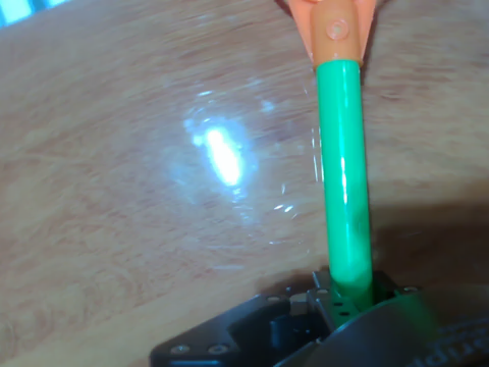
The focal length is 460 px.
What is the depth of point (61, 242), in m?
0.25
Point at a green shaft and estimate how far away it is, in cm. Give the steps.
Position in the image: (337, 72)
Edges: (324, 186), (366, 184)
Size in pixels = √((366 - 324)² + (186 - 184)²) = 42 px
True size ≈ 1.6 cm
Depth = focal length × true size / size in pixels = 460 × 1.6 / 42 = 17.5 cm
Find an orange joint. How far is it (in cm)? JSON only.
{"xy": [333, 20], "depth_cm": 18.4}
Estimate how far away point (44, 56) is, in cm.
24.8
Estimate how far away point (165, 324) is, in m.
0.25
